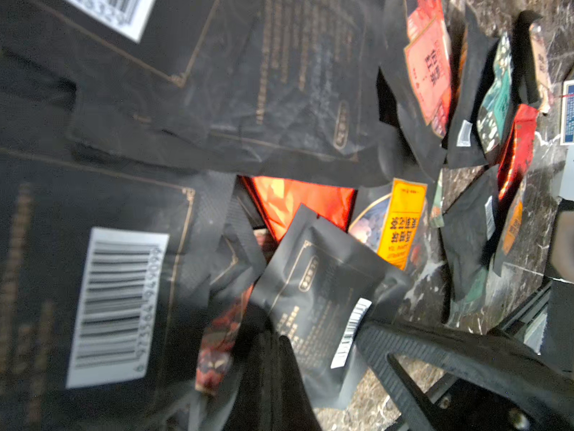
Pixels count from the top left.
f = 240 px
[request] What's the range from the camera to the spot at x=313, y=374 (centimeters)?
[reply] 11.4 cm
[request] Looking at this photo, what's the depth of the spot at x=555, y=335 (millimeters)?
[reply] 512 mm
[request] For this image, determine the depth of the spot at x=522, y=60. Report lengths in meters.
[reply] 0.209 m
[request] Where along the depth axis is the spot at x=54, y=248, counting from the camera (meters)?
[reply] 0.052 m
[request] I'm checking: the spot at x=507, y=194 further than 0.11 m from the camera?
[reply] yes
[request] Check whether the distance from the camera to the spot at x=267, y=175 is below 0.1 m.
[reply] yes
